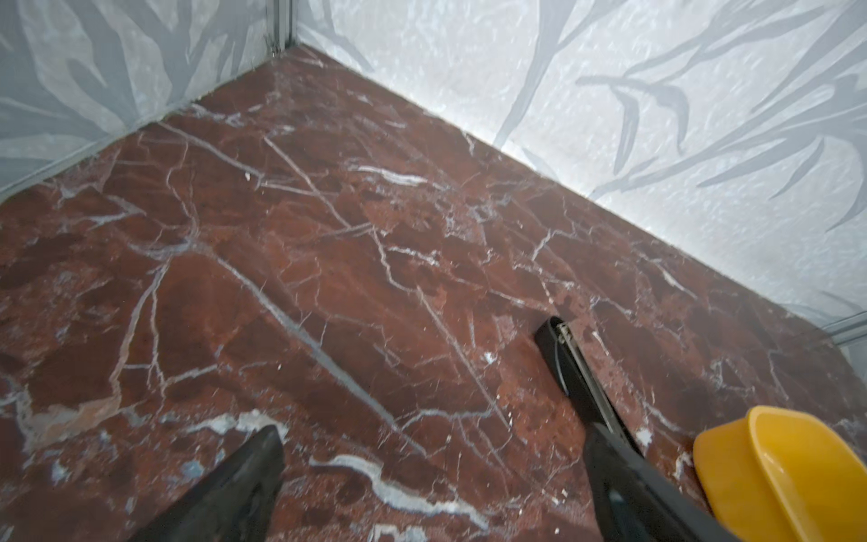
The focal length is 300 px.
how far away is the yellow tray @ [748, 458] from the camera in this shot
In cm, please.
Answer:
25.5 centimetres
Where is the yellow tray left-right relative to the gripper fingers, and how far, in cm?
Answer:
right: 26.7 centimetres
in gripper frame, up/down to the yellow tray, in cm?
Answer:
down: 15.8 centimetres
